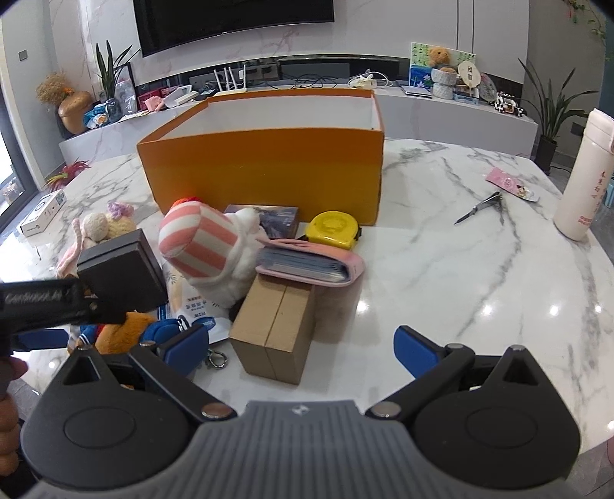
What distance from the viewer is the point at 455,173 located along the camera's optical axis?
0.410 m

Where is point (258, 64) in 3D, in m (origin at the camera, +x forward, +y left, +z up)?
(1.364, 0.249, 1.112)

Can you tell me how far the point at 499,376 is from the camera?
6.3cm

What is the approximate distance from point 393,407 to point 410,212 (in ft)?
1.037

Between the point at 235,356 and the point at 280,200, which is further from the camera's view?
the point at 280,200

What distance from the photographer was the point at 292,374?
183 millimetres

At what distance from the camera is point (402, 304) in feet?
0.791

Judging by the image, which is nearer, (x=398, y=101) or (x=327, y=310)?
(x=327, y=310)

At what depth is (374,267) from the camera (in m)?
0.275

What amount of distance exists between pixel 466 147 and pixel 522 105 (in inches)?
53.66

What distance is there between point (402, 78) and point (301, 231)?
156.1cm

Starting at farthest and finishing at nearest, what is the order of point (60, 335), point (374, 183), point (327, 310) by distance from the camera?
point (374, 183) > point (327, 310) > point (60, 335)

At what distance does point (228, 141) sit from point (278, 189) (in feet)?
0.242

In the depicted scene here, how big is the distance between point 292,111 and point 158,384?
16.92 inches

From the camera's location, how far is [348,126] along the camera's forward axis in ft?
1.374

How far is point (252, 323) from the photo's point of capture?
176mm

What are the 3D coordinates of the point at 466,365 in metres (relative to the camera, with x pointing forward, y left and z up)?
(0.075, -0.051, -0.033)

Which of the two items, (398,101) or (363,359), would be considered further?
(398,101)

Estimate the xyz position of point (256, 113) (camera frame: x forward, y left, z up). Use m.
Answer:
(0.407, 0.071, 0.229)

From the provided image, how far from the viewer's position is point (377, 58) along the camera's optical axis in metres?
1.297

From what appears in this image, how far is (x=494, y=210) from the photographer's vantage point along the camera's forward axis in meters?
0.336

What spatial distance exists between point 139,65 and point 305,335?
2094 mm

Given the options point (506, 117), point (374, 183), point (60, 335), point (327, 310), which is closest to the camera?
point (60, 335)
